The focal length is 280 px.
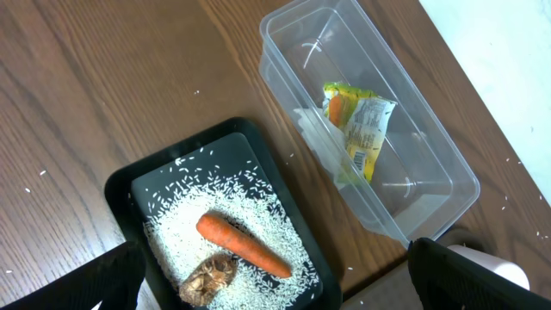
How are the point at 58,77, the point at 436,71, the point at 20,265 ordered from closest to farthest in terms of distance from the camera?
the point at 20,265 < the point at 58,77 < the point at 436,71

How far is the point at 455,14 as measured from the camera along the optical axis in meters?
0.457

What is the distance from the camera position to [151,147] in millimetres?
360

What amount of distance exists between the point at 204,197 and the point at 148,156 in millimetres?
85

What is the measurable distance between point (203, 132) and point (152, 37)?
157 millimetres

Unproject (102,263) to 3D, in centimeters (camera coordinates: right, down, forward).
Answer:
(-4.7, 2.9, 7.5)

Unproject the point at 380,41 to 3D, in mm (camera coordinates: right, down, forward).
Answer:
(133, -146, 356)

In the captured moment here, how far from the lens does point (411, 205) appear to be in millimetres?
408

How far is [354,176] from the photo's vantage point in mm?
322

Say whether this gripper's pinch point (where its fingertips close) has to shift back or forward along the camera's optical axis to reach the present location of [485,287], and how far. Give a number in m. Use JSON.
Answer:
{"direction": "back", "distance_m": 0.032}

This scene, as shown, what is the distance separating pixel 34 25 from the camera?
13.87 inches

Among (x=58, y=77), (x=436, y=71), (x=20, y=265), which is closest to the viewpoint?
(x=20, y=265)

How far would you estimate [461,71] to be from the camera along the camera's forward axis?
492 millimetres

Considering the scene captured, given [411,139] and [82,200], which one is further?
[411,139]

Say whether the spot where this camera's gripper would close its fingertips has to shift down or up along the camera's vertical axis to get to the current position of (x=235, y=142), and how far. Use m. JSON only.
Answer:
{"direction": "up", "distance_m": 0.051}

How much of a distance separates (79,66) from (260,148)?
0.838ft

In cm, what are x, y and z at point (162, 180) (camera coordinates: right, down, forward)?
(-14.5, 3.1, 35.2)

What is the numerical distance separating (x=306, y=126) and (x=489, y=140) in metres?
0.344

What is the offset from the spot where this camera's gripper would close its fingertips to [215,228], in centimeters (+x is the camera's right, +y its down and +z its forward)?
(-7.2, 5.3, 23.6)

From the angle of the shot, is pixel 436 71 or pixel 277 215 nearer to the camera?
pixel 277 215

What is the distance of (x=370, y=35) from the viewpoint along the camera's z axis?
0.360m

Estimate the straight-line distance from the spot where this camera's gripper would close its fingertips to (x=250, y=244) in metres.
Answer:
0.262

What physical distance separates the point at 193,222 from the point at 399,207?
0.975ft

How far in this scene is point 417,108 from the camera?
0.360 meters

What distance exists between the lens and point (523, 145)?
1.549 ft

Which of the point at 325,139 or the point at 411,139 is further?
the point at 411,139

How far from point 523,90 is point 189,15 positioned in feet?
1.713
